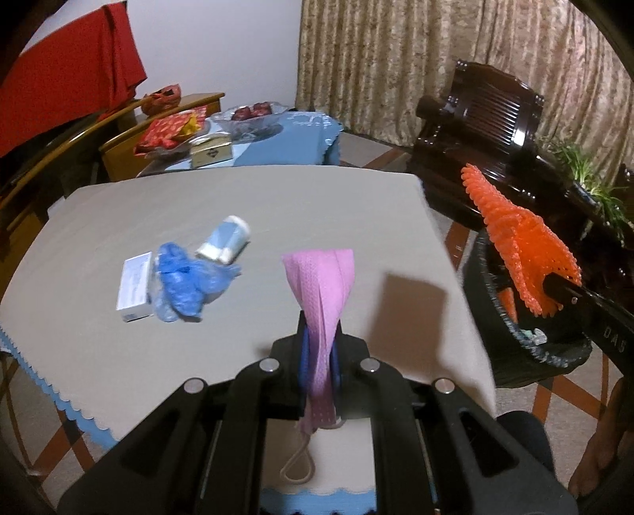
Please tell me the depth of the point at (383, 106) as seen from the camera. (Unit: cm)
185.7 centimetres
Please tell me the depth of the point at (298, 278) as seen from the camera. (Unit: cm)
11.6 centimetres
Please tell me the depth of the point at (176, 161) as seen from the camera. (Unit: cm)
60.5 centimetres
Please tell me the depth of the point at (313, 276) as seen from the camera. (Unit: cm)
11.2 centimetres
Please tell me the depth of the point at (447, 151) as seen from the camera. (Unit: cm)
112.2 centimetres
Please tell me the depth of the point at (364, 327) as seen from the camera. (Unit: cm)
29.5 centimetres
